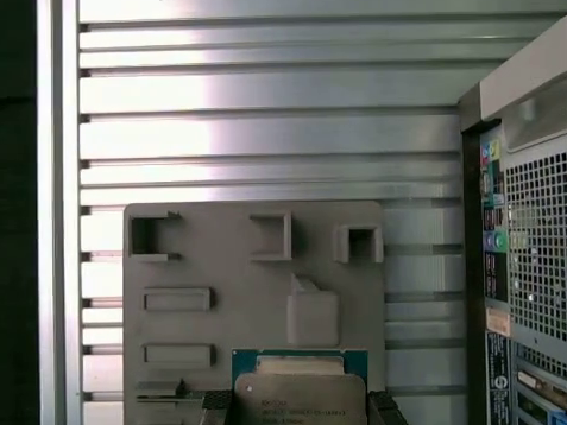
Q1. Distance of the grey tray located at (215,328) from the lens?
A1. 39 cm from the camera.

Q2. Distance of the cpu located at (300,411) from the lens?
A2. 15 cm from the camera.

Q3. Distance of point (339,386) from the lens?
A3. 15 cm from the camera.

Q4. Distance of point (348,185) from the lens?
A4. 40 cm from the camera.

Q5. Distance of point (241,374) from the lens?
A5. 15 cm from the camera.

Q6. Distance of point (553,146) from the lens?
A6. 29 cm from the camera.

